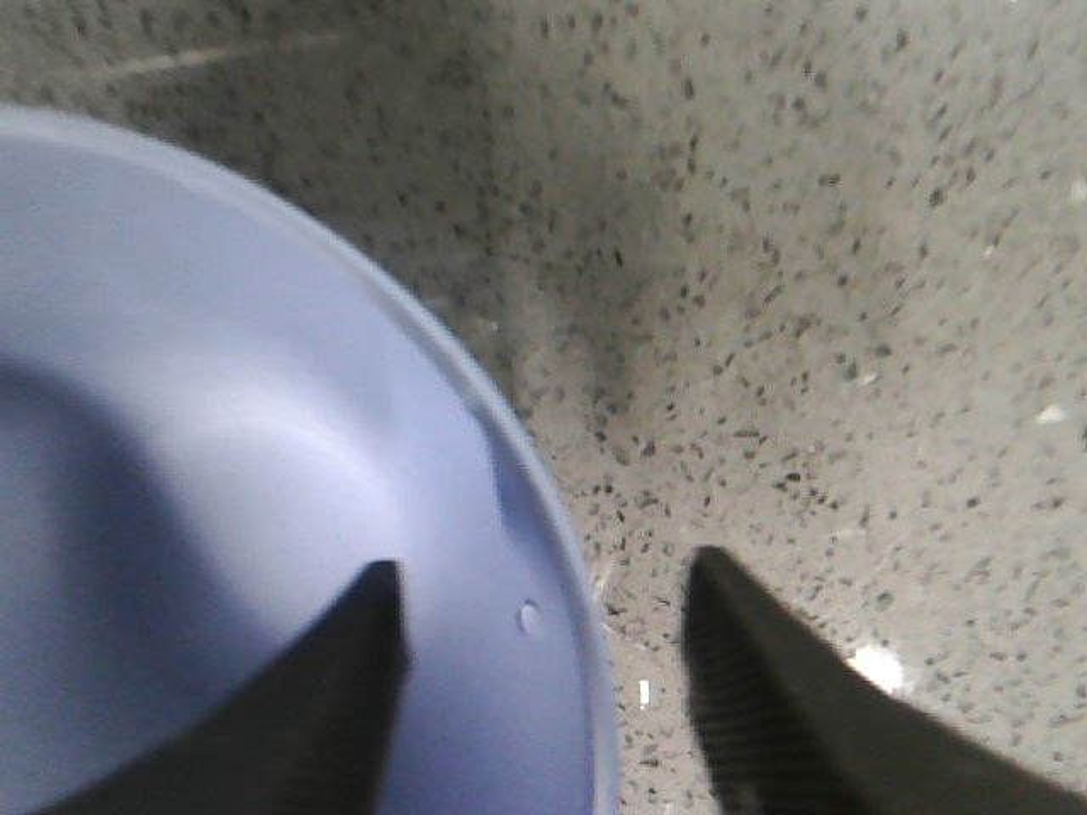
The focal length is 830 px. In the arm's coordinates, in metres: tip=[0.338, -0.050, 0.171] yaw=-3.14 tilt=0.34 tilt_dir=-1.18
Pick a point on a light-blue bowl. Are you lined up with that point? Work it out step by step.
Light-blue bowl: pixel (223, 510)
Spot straight below the gripper: (555, 615)
Error right in the image ≈ -0.070 m
Error up in the image ≈ 0.008 m
Image right, in the arm's axes = (cos(yaw), sin(yaw)) = (cos(-3.14), sin(-3.14)) = (-1.000, -0.002)
Image up, in the arm's axes = (-sin(yaw), cos(yaw)) = (0.002, -1.000)
Move = error right × image right + error up × image up = -0.070 × (-1.000, -0.002) + 0.008 × (0.002, -1.000) = (0.070, -0.008) m
Goal = tip + move = (0.338, -0.050) + (0.070, -0.008) = (0.408, -0.058) m
Distance to move = √(0.070² + (-0.008)²) = 0.070 m
Lined up (within 0.02 m)? 0.070 ≥ 0.02, so no
